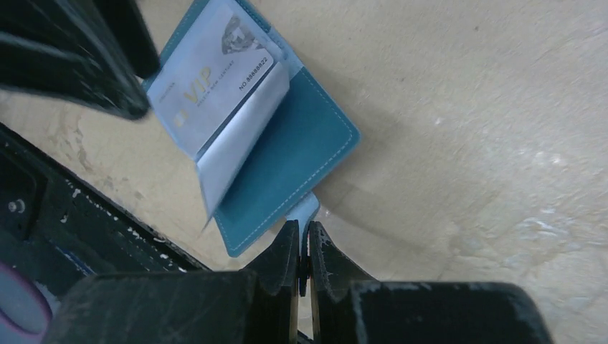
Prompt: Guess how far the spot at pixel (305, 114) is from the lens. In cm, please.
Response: 16.6 centimetres

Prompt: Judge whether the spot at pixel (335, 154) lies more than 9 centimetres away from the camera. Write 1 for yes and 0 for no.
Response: 1

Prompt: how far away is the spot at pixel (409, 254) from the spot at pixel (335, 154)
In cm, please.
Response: 7.4 centimetres

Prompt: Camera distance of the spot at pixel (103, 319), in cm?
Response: 3.0 centimetres

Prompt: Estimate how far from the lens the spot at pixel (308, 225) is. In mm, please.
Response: 149 millimetres

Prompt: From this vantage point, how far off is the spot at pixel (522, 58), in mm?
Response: 148 millimetres

